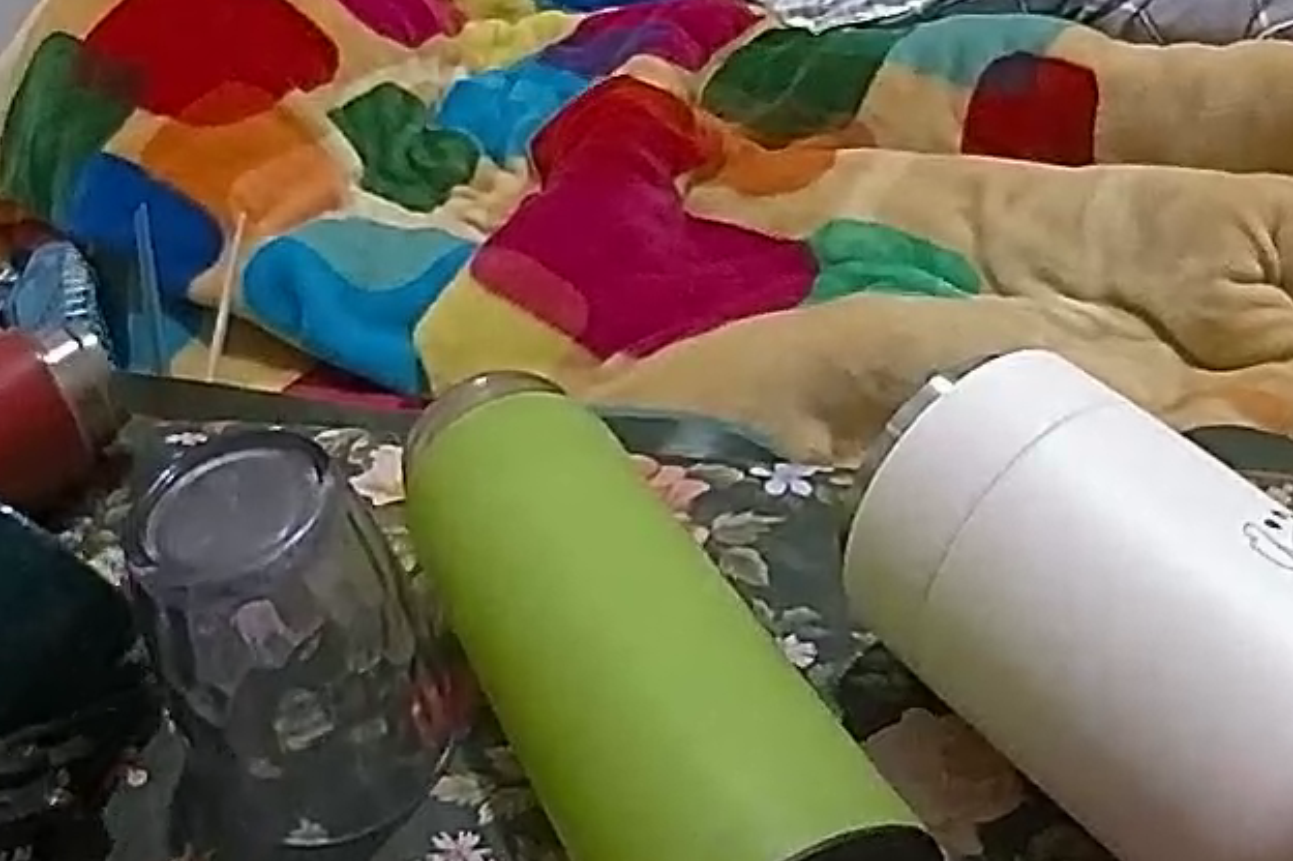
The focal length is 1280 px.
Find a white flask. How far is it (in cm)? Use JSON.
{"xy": [1134, 648], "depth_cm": 23.8}
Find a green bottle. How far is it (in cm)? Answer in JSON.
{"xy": [656, 748], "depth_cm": 24.1}
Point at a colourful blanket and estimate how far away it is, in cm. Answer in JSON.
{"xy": [803, 170], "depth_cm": 69.3}
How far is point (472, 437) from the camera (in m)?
0.308
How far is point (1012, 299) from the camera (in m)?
0.617
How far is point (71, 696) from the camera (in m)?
0.294
